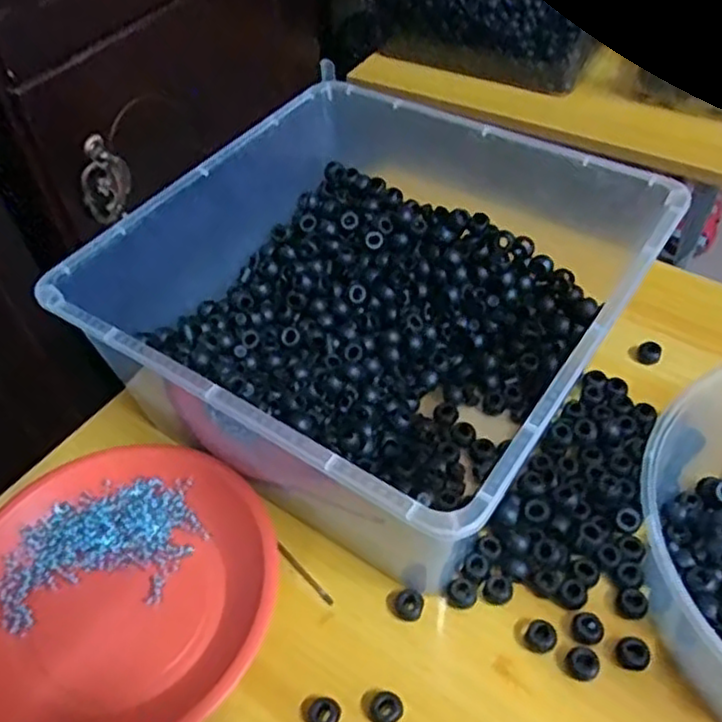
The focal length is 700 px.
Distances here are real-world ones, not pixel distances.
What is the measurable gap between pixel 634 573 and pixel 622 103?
56.5 centimetres

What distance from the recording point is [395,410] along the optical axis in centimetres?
49.8

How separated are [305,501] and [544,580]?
16.0 centimetres

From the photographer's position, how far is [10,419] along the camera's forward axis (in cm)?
68.1

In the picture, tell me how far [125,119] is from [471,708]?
1.744 feet

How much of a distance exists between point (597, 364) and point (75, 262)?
376 millimetres

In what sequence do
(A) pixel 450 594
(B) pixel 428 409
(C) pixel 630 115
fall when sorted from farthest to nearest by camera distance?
(C) pixel 630 115, (B) pixel 428 409, (A) pixel 450 594

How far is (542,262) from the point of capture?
52.6cm

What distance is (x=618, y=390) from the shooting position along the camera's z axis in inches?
19.88

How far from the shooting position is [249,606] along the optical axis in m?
0.413

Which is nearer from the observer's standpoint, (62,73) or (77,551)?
(77,551)

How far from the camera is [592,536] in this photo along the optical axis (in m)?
0.424

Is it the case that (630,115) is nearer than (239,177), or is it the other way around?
(239,177)

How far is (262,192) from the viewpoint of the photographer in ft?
1.767

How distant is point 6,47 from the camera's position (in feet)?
1.637

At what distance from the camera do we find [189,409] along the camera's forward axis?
515 mm

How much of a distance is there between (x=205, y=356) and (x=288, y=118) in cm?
19.5

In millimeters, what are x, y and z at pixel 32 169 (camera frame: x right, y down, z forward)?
(-271, -158, 578)

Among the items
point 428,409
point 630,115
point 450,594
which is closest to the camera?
point 450,594

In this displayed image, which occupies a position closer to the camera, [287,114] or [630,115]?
[287,114]

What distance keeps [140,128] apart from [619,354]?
45.6 cm

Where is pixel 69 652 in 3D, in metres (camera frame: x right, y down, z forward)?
(-0.173, 0.173, 0.416)

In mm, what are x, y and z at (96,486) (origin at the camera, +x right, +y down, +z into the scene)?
(-179, 85, 475)
